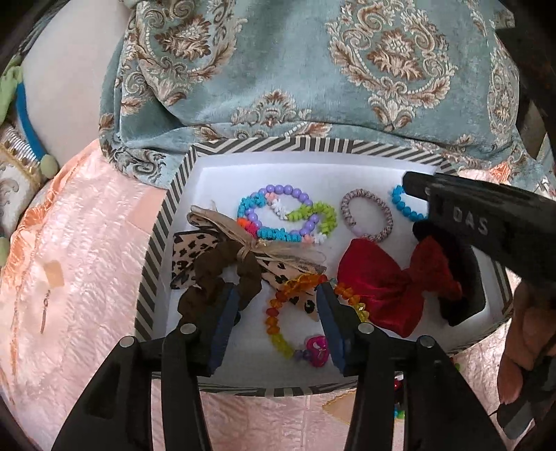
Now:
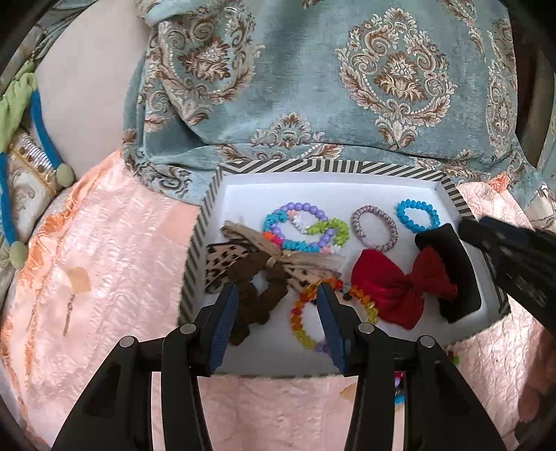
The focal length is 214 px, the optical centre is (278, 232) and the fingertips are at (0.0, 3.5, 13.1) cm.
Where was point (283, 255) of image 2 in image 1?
[257, 244]
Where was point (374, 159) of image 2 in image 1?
[367, 139]
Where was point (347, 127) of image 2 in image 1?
[337, 104]
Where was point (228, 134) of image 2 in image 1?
[206, 113]
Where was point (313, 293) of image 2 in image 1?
[291, 290]
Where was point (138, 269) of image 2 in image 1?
[104, 261]
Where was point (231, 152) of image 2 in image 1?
[209, 133]
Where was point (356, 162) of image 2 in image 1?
[346, 140]
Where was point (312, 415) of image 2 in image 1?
[290, 430]
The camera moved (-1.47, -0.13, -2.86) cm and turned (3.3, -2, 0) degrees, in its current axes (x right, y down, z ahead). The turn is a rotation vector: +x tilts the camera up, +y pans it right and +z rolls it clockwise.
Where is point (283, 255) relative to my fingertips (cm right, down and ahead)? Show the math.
Same point in image 1: (257, 244)
Lens distortion: small
With the camera's turn undone = (257, 244) rotated by (-3.3, 2, 0) degrees = (264, 256)
Disparity in x = 264 - 283 = -19 px
Pixels from centre = 264 - 278 = -14 px
Depth = (focal length * move right - pixels from centre * move ahead) / disparity = (214 * (-1.47) - (-14) * (-2.86)) / (-19) = (-314.58 - 40.04) / (-19) = -354.62 / (-19) = 18.7 cm
Right of the camera = (x - centre x) * depth / focal length = (283 - 278) * 18.7 / 214 = 0.4 cm
Down from the camera = (y - centre y) * depth / focal length = (255 - 232) * 18.7 / 214 = 2.0 cm
Offset = (right, down, depth) - fingertips = (0.4, 2.0, 18.7) - (0.0, 3.5, 13.1) = (0.4, -1.5, 5.6) cm
Would closing now pinch that exact spot? no
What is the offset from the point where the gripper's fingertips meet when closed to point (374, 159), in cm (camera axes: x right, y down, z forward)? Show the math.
Same point in image 1: (367, 139)
Lens distortion: too large to triangulate
Depth: about 28.5 cm
Right of the camera: about 14.5 cm
Down from the camera: about -11.0 cm
Offset = (right, down, depth) - fingertips = (14.5, -11.0, 28.5) - (0.0, 3.5, 13.1) = (14.5, -14.5, 15.4) cm
Would closing now pinch that exact spot? no
